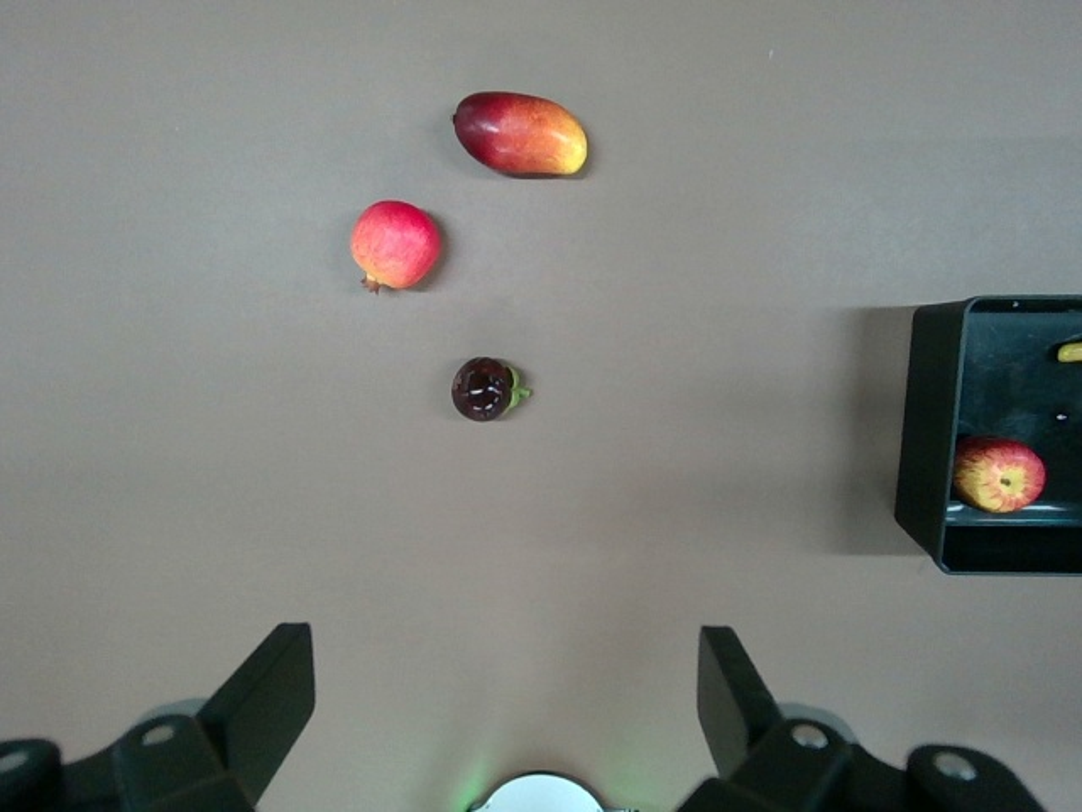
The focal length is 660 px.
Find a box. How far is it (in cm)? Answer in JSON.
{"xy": [986, 373], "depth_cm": 63.4}
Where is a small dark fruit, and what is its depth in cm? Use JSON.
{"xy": [486, 389], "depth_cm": 61.5}
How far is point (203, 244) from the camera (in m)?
0.66
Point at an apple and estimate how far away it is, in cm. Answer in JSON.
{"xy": [998, 469], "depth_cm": 58.5}
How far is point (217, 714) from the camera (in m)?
0.12
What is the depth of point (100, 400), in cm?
69.1
